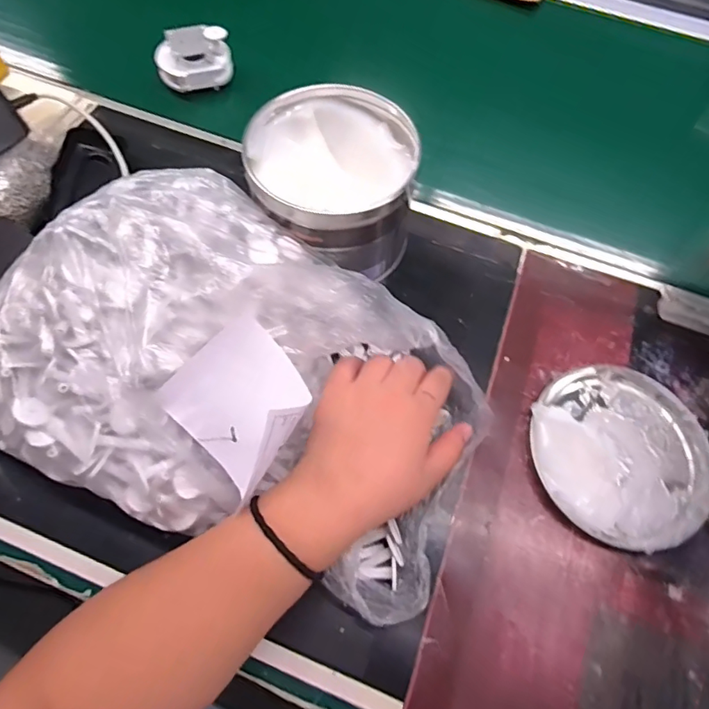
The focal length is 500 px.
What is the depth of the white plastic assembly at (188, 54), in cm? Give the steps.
Opposite edges: (153, 58), (232, 59)
Physical size ~ 8.1 cm
Size in pixels = sqrt((232 - 153)**2 + (59 - 58)**2) = 79 px
Depth = focal length * physical size / size in pixels = 500 * 8.1 / 79 = 51.3 cm
